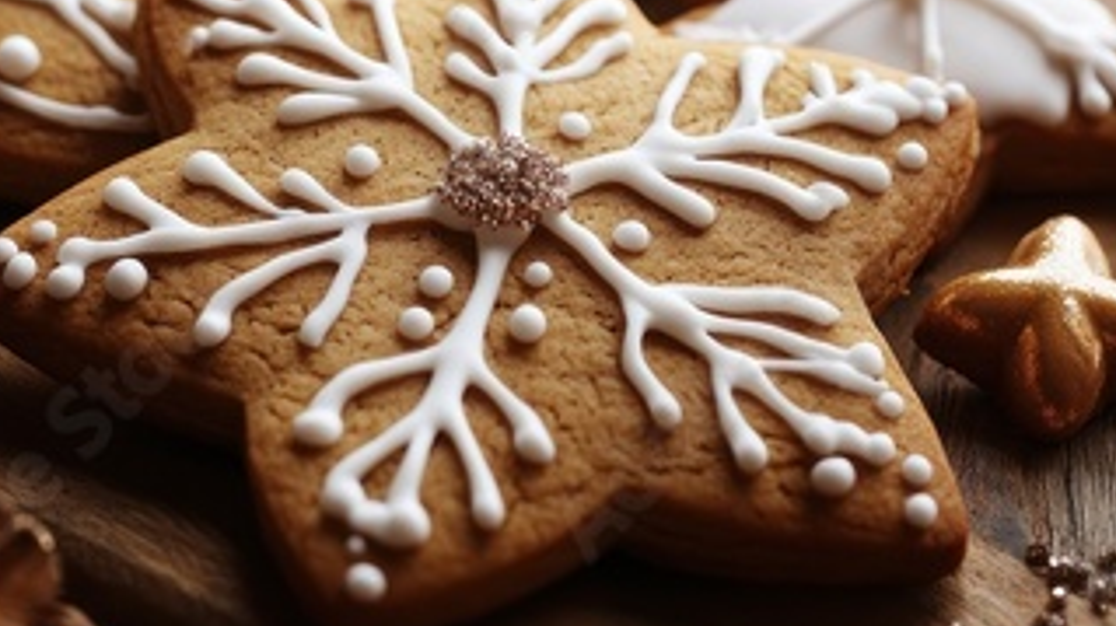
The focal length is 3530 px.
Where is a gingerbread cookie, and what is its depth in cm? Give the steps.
Pixel: (512, 281)
Edge pixels: (15, 225), (890, 358)
Span in the image = sqrt((890 - 15)**2 + (358 - 225)**2) = 885 px
Actual span ~ 8.4 cm
Distance = focal length * actual span / span in the image = 3530 * 8.4 / 885 = 33.5 cm
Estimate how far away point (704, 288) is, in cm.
33.3
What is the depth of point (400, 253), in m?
0.335
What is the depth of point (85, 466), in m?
0.333
